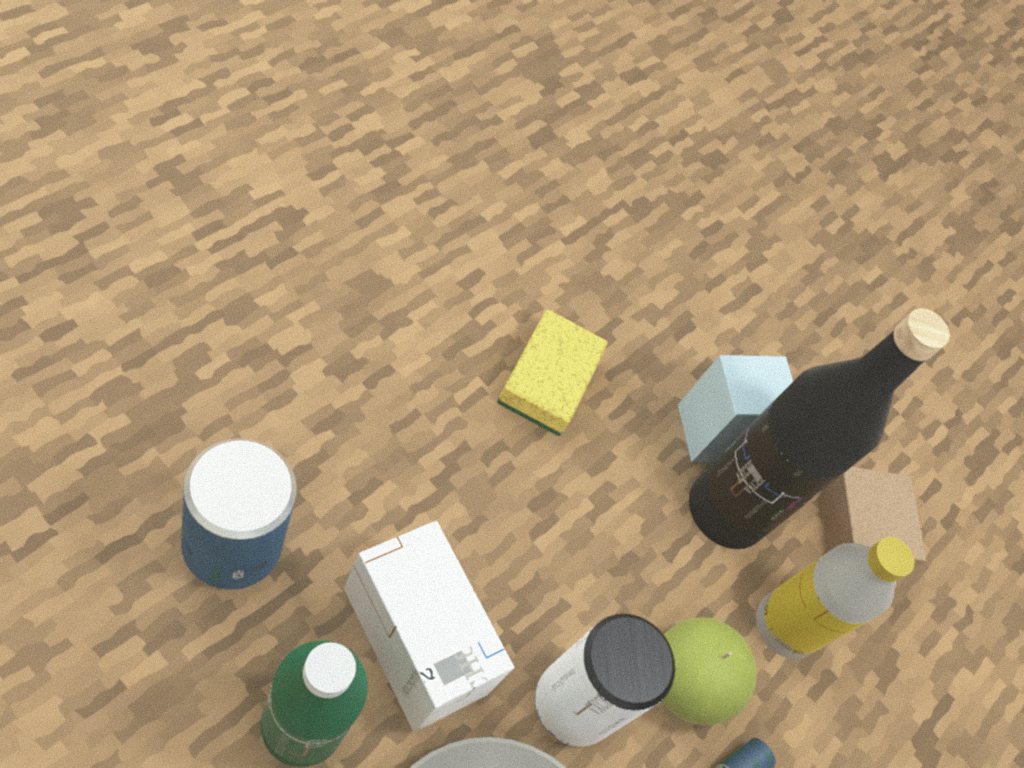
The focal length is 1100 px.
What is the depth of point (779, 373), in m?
0.938
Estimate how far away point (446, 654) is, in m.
0.754
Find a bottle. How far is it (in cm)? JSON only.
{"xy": [313, 703], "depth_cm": 66.7}
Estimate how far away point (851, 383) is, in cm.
76.7
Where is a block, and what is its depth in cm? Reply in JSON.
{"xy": [730, 401], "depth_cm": 91.3}
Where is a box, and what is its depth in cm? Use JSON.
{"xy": [426, 625], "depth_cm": 76.0}
